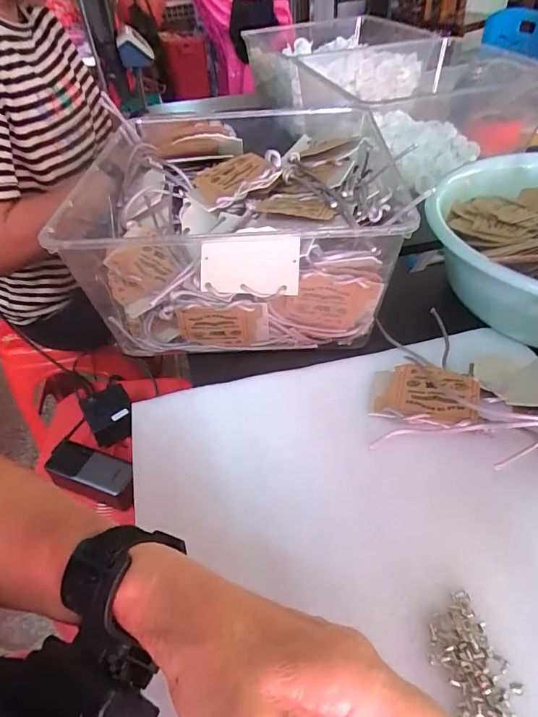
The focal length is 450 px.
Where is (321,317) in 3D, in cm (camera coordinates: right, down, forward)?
(5.1, -3.9, 42.9)

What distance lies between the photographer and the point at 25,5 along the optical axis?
0.70 metres

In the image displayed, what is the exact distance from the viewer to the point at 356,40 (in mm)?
1010

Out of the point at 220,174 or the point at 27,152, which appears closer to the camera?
the point at 220,174

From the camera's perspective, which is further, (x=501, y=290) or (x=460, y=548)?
(x=501, y=290)

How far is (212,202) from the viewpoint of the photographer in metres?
0.43

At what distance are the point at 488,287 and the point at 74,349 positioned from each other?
31.46 inches

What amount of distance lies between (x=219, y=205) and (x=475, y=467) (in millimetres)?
319

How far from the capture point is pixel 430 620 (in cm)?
26.6

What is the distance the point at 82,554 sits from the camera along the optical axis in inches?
8.63

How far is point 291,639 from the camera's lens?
173 millimetres

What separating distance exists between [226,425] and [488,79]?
3.056ft

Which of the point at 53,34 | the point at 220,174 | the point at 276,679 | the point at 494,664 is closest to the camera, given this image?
the point at 276,679

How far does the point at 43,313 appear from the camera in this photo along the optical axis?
0.83 m

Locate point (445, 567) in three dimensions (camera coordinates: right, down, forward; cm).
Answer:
(11.3, 13.3, 28.5)

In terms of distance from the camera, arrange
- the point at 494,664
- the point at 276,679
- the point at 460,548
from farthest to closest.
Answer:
the point at 460,548 → the point at 494,664 → the point at 276,679

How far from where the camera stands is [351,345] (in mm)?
449

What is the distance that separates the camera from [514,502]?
0.31m

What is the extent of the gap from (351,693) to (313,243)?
0.32m

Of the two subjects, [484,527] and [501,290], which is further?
[501,290]

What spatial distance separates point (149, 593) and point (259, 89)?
1120mm

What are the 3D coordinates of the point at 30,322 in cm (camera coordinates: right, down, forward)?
(-45.3, -6.8, 84.7)

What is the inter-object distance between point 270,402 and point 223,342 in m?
0.09
